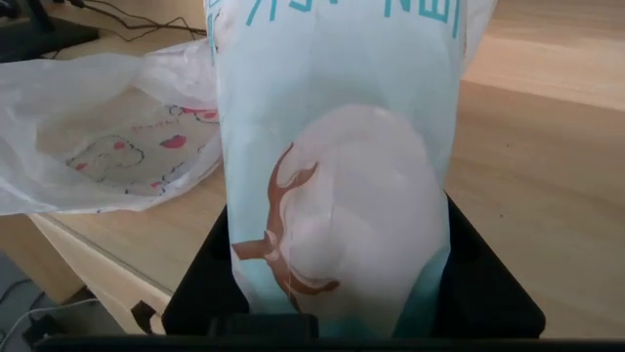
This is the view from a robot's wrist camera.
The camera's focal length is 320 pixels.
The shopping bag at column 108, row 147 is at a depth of 402 mm.
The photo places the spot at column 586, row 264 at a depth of 270 mm.
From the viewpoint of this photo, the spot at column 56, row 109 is 418 mm away.
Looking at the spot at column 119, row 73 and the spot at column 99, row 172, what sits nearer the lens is the spot at column 99, row 172.
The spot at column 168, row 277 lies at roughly 276 mm from the camera.
